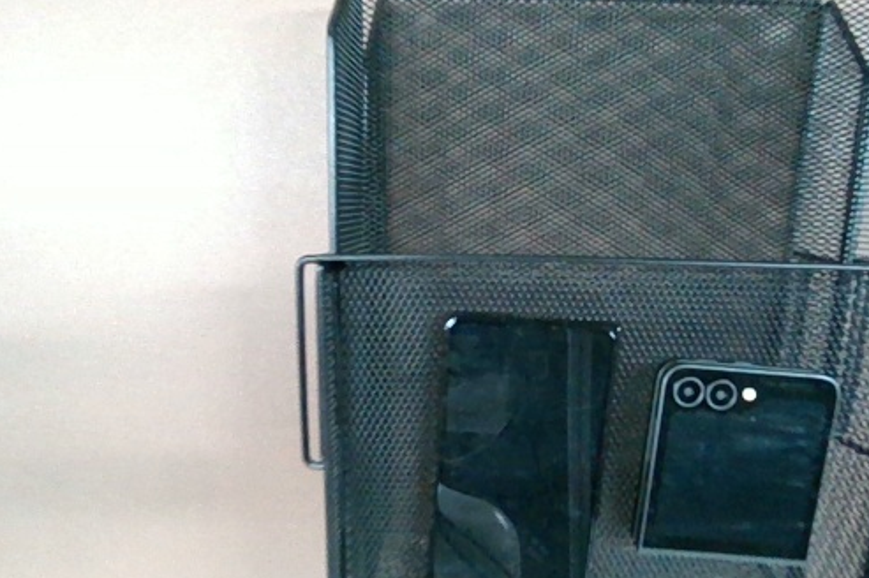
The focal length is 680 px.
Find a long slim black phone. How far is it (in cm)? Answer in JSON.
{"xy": [519, 485], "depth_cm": 28.7}
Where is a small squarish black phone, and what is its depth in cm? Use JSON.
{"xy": [739, 462], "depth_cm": 28.2}
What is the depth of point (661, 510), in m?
0.29
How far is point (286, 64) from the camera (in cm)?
38.1
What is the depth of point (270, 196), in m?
0.40
